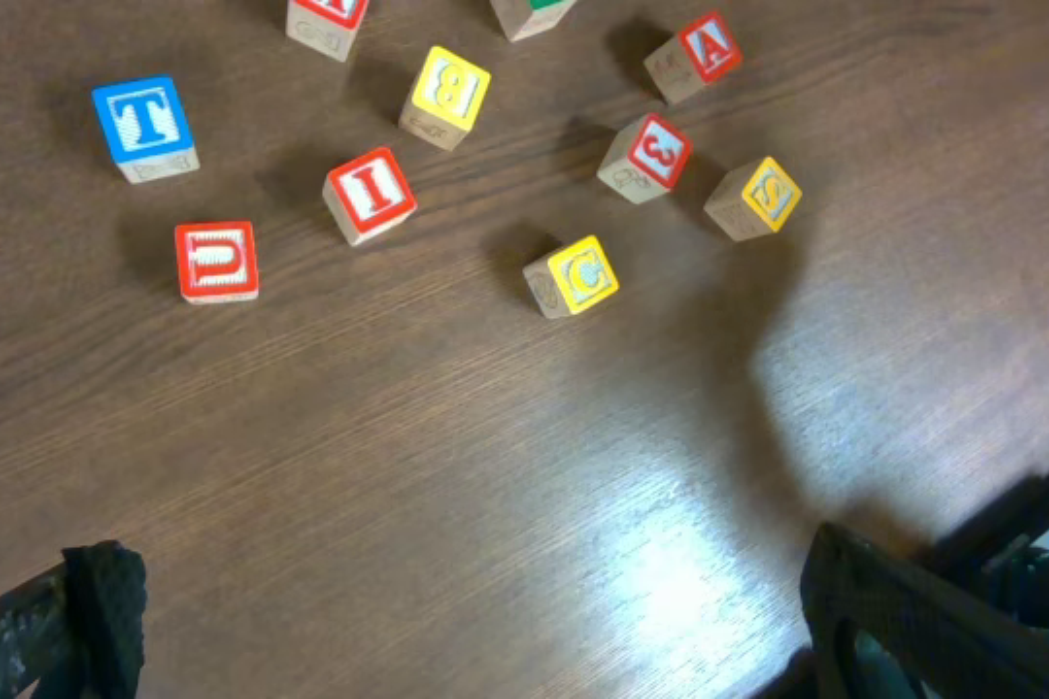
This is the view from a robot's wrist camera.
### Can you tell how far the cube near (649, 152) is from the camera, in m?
about 0.317 m

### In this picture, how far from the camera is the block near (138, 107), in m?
about 0.249 m

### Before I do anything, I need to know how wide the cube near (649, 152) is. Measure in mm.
about 38 mm

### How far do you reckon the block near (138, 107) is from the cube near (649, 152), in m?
about 0.234 m

